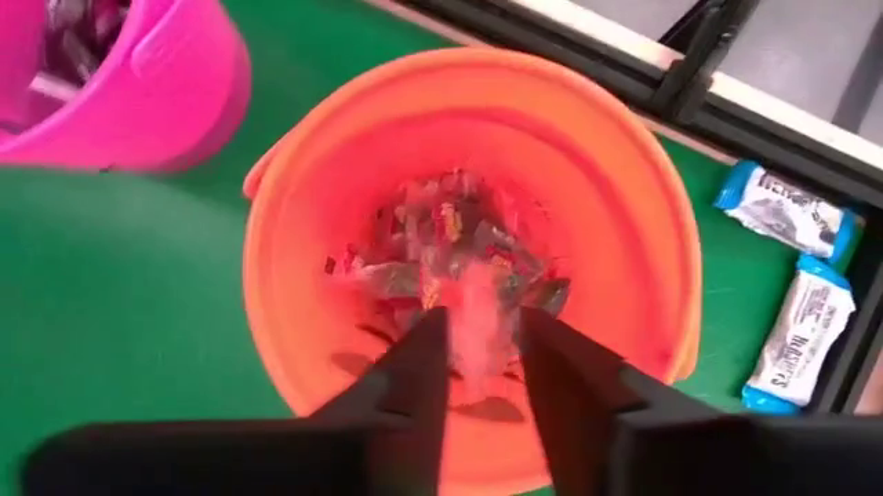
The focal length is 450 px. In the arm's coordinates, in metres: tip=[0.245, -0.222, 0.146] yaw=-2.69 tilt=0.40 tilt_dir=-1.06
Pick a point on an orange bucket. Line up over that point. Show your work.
Orange bucket: pixel (486, 110)
Where the gripper would land: (475, 291)
Gap right in the picture ≈ 0.002 m
Gap up in the picture ≈ 0.076 m
Picture right, in the arm's axes = (cos(yaw), sin(yaw)) = (cos(-2.69), sin(-2.69)) = (-0.900, -0.436)
Picture up, in the arm's axes = (-sin(yaw), cos(yaw)) = (0.436, -0.900)
Move = gap right · picture right + gap up · picture up = 0.002 · (-0.900, -0.436) + 0.076 · (0.436, -0.900) = (0.031, -0.069) m
New position = tip + move = (0.245, -0.222) + (0.031, -0.069) = (0.276, -0.291) m
Length of the move = √(0.031² + (-0.069)²) = 0.076 m
Lined up before moving (within 0.02 m)? 0.076 ≥ 0.02, so no
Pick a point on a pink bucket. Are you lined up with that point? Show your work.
Pink bucket: pixel (152, 117)
Where the gripper would land: (475, 291)
Gap right in the picture ≈ -0.134 m
Gap up in the picture ≈ 0.075 m
Picture right, in the arm's axes = (cos(yaw), sin(yaw)) = (cos(-2.69), sin(-2.69)) = (-0.900, -0.436)
Picture up, in the arm's axes = (-sin(yaw), cos(yaw)) = (0.436, -0.900)
Move = gap right · picture right + gap up · picture up = -0.134 · (-0.900, -0.436) + 0.075 · (0.436, -0.900) = (0.153, -0.009) m
New position = tip + move = (0.245, -0.222) + (0.153, -0.009) = (0.398, -0.231) m
Length of the move = √(0.153² + (-0.009)²) = 0.153 m
Lined up (within 0.02 m)? 0.153 ≥ 0.02, so no
